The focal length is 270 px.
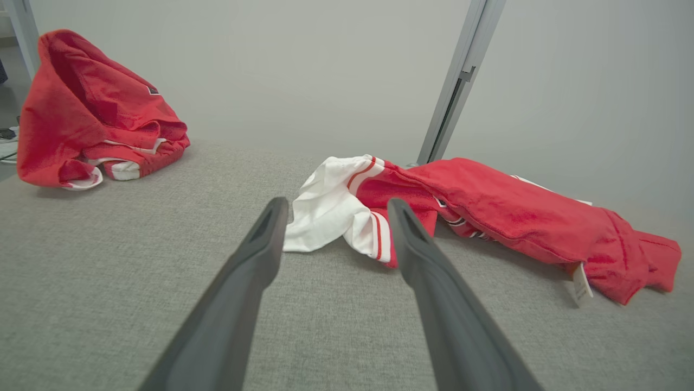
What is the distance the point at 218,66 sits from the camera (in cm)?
60.2

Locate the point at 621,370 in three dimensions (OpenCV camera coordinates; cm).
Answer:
(19.8, 13.1, 17.6)

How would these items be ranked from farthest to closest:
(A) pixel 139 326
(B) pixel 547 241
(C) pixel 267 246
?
1. (B) pixel 547 241
2. (A) pixel 139 326
3. (C) pixel 267 246

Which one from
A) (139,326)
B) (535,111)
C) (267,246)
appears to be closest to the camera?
(267,246)

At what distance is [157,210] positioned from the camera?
24.2 centimetres

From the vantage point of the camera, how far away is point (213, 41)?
1.882 ft

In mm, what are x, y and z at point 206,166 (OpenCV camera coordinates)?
(-171, -26, 325)

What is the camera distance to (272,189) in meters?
0.296

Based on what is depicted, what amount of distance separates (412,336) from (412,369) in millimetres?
21

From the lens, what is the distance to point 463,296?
65 millimetres

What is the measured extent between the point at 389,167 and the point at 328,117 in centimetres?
45.5

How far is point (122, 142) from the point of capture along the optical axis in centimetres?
27.0

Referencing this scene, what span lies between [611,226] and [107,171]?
0.531 m

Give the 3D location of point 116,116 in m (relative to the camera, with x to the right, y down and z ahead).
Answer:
(-0.248, -0.078, 0.278)

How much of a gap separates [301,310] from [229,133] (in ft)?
2.025

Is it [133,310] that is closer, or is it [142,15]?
[133,310]

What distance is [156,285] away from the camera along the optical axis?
18.2cm

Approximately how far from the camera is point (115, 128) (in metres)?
0.274

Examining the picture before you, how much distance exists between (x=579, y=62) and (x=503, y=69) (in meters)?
0.176

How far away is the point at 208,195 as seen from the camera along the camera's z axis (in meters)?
0.272

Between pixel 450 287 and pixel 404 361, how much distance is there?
0.424 ft

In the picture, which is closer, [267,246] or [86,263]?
[267,246]
